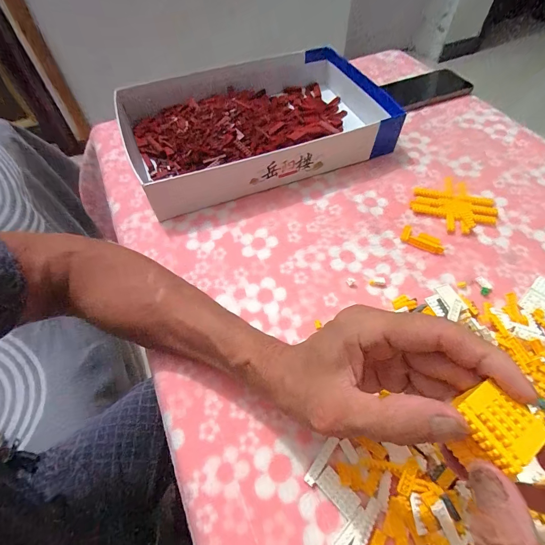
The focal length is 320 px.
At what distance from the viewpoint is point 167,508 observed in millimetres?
446

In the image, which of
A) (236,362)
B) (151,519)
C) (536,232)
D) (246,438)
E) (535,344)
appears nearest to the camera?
(236,362)

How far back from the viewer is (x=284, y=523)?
0.753 feet

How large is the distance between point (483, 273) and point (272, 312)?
0.777 feet

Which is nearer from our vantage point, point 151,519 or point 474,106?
point 151,519

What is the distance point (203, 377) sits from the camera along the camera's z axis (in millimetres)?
286

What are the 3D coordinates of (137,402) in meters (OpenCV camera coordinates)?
(-0.210, 0.203, 0.497)

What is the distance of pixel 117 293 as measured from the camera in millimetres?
264

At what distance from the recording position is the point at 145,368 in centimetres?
67.9

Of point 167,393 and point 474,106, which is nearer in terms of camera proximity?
point 167,393

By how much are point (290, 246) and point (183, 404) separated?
0.20 meters

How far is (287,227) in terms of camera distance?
389 millimetres

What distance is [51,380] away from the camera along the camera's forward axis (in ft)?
1.96

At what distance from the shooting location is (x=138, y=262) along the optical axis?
0.29 metres

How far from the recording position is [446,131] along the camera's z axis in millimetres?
511

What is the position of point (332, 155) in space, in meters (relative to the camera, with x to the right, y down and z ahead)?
(0.079, -0.155, 0.423)

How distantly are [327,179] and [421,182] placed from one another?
0.13 m

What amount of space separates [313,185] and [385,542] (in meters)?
0.37

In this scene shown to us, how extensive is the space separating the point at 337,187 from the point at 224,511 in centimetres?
37.2

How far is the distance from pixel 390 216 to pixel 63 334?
638 millimetres

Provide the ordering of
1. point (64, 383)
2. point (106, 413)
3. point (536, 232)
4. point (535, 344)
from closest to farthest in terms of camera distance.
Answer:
1. point (535, 344)
2. point (536, 232)
3. point (106, 413)
4. point (64, 383)

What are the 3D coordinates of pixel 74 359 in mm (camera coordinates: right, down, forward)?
(-390, 171, 628)

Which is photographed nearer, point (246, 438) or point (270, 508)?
point (270, 508)
